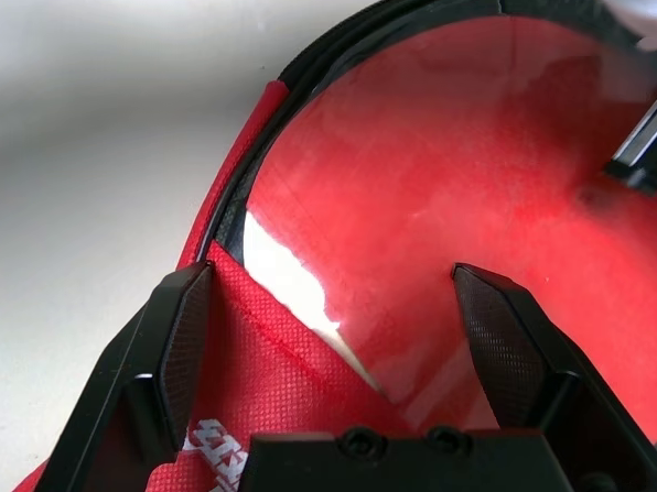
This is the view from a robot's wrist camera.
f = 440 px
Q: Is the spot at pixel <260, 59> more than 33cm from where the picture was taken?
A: No.
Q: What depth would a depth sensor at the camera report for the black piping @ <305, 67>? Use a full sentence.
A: The distance from the camera to the black piping @ <305, 67> is 14.9cm.
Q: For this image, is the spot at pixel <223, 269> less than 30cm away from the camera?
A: Yes.
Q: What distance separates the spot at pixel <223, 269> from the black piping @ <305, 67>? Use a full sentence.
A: Measured in 3D, the distance from the spot at pixel <223, 269> to the black piping @ <305, 67> is 7.5cm.
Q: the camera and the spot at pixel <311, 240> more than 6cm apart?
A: Yes.
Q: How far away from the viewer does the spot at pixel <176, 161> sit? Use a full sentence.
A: The range from the camera to the spot at pixel <176, 161> is 14.8cm.
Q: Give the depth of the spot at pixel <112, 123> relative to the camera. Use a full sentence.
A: The range from the camera to the spot at pixel <112, 123> is 14.8cm.
